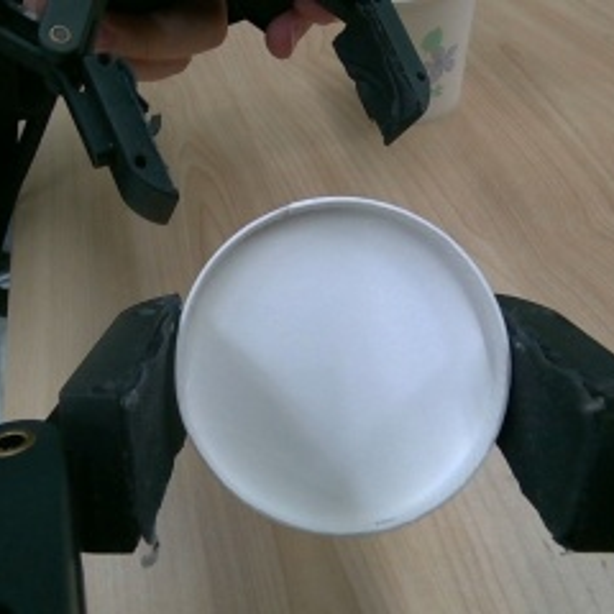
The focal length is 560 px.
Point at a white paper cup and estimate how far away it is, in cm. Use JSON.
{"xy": [344, 369], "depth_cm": 8.9}
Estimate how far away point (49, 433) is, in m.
0.069
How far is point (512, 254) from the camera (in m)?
0.268
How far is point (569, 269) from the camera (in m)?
0.256
